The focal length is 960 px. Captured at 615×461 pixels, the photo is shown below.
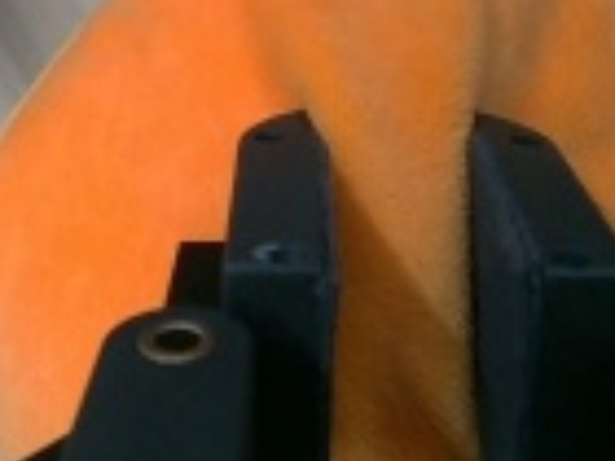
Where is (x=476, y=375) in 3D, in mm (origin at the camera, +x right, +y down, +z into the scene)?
(16, 13, 91)

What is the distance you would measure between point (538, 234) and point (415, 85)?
3.2cm

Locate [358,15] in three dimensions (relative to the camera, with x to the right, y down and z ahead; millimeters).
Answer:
(6, -28, 122)

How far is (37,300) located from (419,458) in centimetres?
5.1

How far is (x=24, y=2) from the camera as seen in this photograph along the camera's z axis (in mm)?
260

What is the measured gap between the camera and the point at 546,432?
0.08 meters

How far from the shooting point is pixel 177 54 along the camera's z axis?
135 millimetres

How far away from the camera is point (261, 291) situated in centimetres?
7.4

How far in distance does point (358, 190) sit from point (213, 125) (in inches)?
1.06

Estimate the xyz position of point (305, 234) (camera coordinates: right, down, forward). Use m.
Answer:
(0.000, 0.000, 0.079)

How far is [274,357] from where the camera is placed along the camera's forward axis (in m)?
0.08

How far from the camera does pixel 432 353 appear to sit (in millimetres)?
91

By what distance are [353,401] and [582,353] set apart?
2.3 cm

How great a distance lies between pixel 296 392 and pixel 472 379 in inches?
0.83

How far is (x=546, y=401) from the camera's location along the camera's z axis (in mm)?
77

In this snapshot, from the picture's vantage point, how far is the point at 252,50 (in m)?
0.13

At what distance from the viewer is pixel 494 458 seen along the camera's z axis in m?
0.09

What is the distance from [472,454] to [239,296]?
0.096 feet
